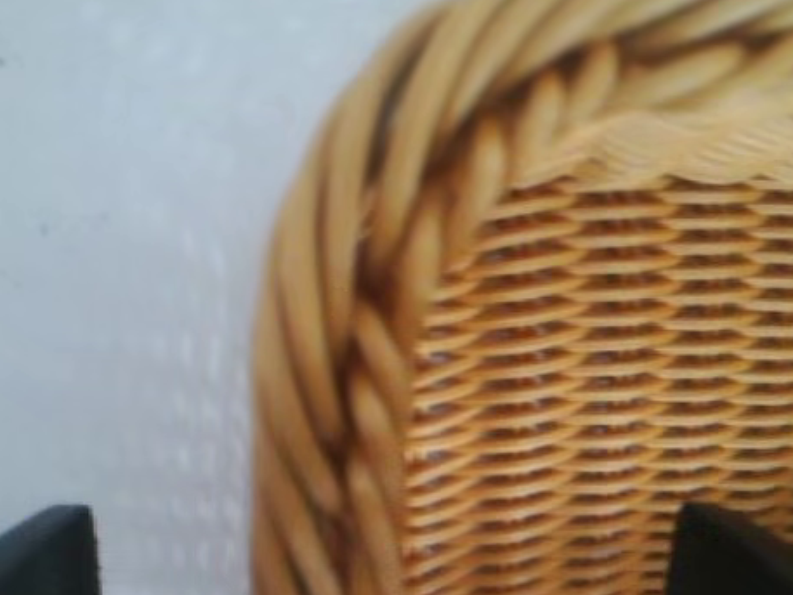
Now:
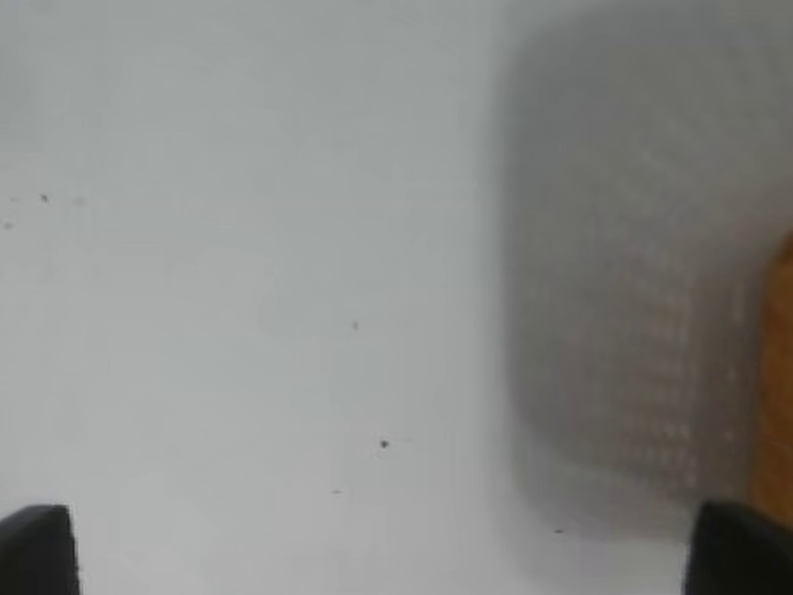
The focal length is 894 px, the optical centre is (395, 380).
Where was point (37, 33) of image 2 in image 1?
out of view
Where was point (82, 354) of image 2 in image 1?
out of view
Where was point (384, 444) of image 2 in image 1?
out of view
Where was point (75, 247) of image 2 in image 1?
out of view
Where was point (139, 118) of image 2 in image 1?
out of view
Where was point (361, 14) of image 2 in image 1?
out of view
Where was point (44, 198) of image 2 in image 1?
out of view
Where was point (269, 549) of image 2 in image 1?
out of view
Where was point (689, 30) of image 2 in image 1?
out of view
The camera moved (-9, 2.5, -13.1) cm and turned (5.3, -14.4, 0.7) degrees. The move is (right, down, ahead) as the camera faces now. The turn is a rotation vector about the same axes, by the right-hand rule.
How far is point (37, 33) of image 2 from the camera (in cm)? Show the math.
Match in image 1: out of view, so can't triangulate
Depth ≈ 25.8 cm
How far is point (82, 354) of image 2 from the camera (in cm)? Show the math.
Match in image 1: out of view, so can't triangulate
Depth ≈ 28.5 cm
